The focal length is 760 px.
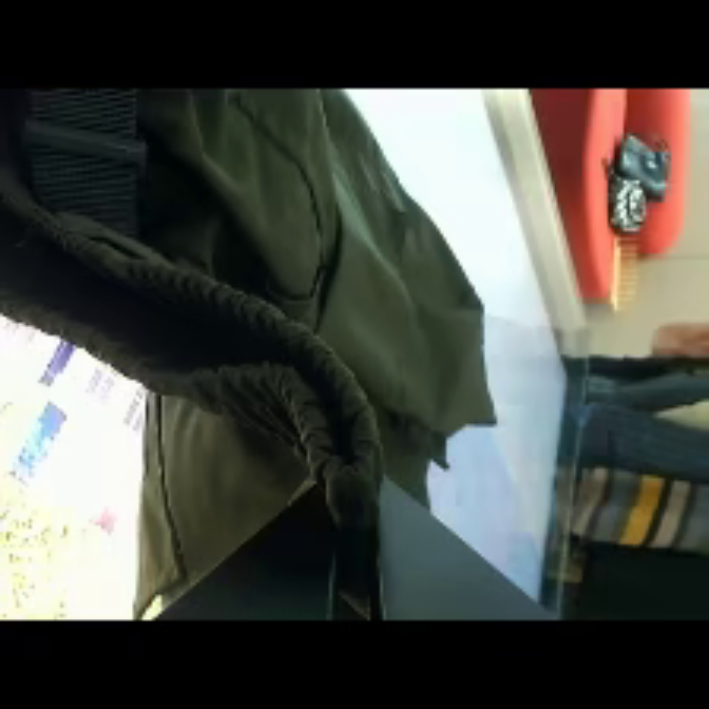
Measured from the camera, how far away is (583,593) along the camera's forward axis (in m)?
1.060

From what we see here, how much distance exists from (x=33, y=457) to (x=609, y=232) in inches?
117.46

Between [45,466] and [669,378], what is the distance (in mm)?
1046

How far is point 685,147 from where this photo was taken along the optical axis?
3170 millimetres

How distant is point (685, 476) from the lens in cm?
101.4

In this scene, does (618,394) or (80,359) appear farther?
(618,394)

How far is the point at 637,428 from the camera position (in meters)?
1.069

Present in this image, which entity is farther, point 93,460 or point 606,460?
point 606,460

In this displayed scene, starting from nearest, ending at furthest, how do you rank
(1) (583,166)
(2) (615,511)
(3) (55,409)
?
1. (3) (55,409)
2. (2) (615,511)
3. (1) (583,166)

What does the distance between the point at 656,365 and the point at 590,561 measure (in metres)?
0.327

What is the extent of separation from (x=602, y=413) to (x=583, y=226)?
70.24 inches

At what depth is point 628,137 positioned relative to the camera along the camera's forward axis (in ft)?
10.102

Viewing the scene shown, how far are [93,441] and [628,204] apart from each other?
3.038 meters

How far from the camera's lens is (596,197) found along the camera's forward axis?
9.136 feet

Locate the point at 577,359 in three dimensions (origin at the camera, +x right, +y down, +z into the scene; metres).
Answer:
(0.343, -0.011, 1.071)

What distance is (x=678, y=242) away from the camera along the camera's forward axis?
3.006 meters

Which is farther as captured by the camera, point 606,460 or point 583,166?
point 583,166

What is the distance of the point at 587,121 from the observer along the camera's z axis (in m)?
2.713

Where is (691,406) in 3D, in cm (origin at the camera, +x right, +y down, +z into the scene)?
(50.7, 5.6, 107.5)

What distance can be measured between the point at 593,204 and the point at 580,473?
194.2 centimetres

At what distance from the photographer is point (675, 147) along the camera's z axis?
3.183 meters

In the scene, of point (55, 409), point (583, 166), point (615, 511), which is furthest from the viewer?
point (583, 166)

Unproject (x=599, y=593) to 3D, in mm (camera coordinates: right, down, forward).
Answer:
(369, 315, 1052)
